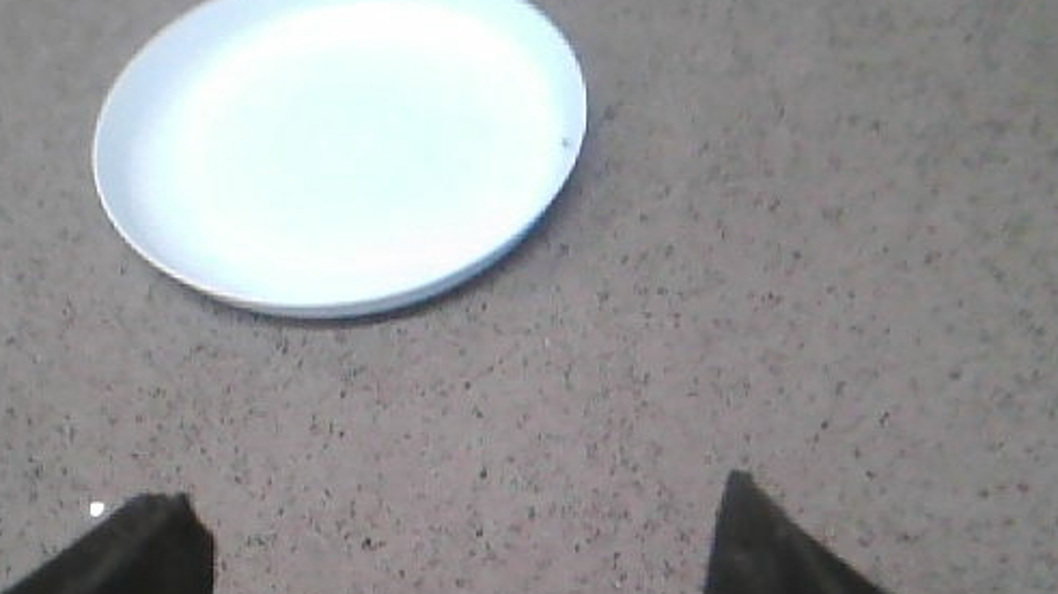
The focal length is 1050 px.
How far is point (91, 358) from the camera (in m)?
0.36
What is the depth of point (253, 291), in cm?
36.2
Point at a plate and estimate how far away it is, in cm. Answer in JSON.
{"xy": [341, 132], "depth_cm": 41.4}
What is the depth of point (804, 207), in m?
0.37
